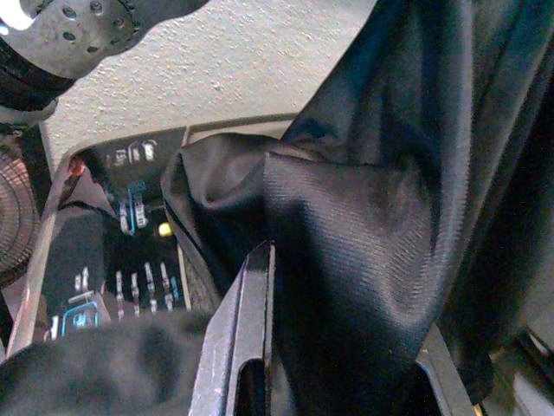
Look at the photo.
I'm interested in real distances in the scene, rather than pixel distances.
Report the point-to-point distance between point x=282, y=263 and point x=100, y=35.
149 mm
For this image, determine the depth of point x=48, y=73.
172 mm
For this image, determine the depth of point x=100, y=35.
166 mm
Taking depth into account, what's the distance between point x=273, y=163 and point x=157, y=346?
81 mm
